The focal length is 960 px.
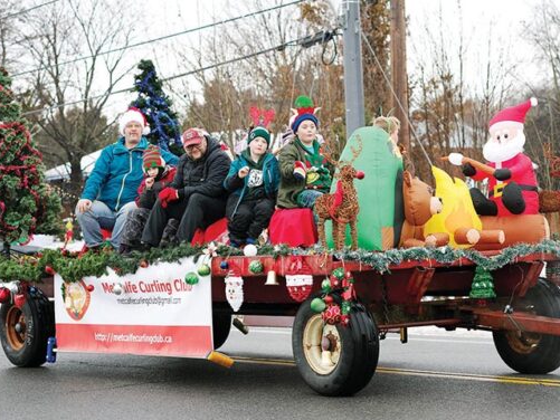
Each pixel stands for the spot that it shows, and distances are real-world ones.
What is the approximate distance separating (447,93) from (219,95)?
20.2ft

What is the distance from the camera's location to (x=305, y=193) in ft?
26.6

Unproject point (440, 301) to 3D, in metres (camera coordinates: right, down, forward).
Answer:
(1.37, 0.77, 8.17)

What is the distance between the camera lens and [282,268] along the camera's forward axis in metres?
7.33

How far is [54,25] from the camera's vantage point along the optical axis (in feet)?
122

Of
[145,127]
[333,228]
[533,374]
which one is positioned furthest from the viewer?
[145,127]

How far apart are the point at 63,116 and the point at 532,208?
1276 inches

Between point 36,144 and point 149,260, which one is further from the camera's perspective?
point 36,144

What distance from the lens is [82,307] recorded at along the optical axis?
374 inches

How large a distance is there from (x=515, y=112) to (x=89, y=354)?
20.1ft

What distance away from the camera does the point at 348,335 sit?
707 centimetres

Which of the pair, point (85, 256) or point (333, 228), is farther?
point (85, 256)

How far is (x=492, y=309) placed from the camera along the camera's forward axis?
805 cm

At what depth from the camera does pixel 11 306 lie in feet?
34.8

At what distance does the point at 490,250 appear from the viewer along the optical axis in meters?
7.81

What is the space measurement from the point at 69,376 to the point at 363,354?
3800 millimetres

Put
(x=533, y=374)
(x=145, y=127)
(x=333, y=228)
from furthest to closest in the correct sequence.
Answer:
(x=145, y=127)
(x=533, y=374)
(x=333, y=228)

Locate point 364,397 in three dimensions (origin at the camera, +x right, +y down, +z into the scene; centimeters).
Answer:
(66, 146, 750)

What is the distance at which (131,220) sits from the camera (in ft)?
30.6

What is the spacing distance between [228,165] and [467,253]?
102 inches

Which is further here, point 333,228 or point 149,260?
point 149,260

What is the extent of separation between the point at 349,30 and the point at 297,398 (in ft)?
28.4

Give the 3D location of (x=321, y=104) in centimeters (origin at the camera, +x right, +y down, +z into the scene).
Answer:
(91, -232, 2111)
